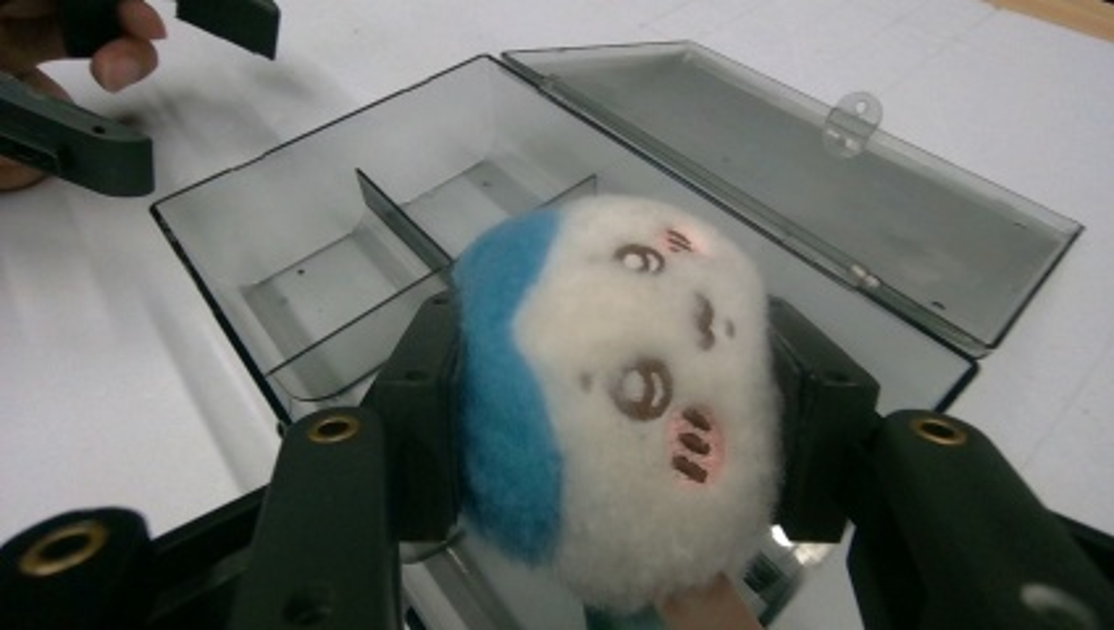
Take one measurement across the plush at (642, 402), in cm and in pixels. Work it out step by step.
Real size ≈ 4.6 cm
Opposite edges: (459, 409), (777, 398)
Apparent size = sqrt((777 - 459)^2 + (409 - 398)^2) = 318 px
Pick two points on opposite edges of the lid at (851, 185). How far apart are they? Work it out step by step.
Real size ≈ 20.5 cm
Opposite edges: (627, 45), (1028, 296)
Apparent size = sqrt((1028 - 627)^2 + (296 - 45)^2) = 473 px
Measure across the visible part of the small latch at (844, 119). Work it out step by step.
Real size ≈ 2.1 cm
Opposite edges: (830, 111), (870, 136)
Apparent size = sqrt((870 - 830)^2 + (136 - 111)^2) = 47 px
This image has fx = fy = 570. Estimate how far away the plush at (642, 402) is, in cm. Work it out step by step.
Distance from the camera = focal length * real size / apparent size = 570 * 4.6 / 318 = 8.2 cm
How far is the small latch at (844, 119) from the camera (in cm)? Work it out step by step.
Distance from the camera = focal length * real size / apparent size = 570 * 2.1 / 47 = 25.5 cm
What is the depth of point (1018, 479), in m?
0.061
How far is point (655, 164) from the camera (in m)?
0.168
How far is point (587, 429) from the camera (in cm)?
7.5
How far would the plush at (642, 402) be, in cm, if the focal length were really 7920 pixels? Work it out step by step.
Distance from the camera = focal length * real size / apparent size = 7920 * 4.6 / 318 = 114.6 cm
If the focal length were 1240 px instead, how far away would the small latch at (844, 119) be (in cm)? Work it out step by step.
Distance from the camera = focal length * real size / apparent size = 1240 * 2.1 / 47 = 55.4 cm
